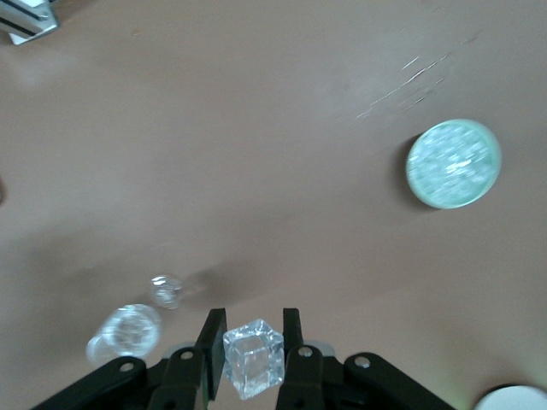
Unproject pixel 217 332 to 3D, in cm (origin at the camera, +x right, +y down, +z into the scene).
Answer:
(-2.4, 5.3, 13.8)

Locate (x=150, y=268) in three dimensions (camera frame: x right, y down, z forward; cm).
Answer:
(-23.3, 11.7, 61.7)

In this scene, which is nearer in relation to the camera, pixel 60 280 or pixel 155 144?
pixel 155 144

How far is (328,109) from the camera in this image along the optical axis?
0.553 m

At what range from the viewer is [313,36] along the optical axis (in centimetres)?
53.5

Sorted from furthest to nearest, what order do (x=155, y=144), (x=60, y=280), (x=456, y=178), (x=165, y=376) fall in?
(x=60, y=280) > (x=155, y=144) > (x=456, y=178) > (x=165, y=376)

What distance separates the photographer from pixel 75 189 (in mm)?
599

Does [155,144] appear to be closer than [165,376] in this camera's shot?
No

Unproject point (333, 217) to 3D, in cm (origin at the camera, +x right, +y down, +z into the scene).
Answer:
(10.2, 1.9, 58.3)

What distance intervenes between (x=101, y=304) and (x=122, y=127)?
1.117 feet

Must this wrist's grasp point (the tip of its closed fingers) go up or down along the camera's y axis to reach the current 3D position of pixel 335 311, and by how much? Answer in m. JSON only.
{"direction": "down", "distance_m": 0.135}

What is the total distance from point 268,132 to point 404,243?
0.308 meters

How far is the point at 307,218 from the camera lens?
58.5 cm

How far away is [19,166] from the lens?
0.598 metres

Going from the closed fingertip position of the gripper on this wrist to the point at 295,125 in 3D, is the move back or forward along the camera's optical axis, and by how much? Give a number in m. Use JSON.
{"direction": "forward", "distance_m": 0.396}

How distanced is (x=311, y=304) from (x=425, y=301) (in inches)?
8.15

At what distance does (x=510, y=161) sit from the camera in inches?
21.70

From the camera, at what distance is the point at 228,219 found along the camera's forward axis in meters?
0.594

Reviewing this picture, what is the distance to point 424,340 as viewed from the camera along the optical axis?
2.011ft

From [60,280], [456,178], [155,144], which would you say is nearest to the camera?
[456,178]

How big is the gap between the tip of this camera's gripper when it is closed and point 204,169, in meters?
0.449

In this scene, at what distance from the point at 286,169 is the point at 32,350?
627 millimetres

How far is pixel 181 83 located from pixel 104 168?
0.206 meters

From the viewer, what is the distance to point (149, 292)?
62.5 centimetres

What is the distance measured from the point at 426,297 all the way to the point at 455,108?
33.5 centimetres

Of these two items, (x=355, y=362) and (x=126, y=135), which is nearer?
(x=355, y=362)

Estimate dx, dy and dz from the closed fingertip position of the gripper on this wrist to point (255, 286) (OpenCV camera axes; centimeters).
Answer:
(-2.7, 8.9, 44.8)
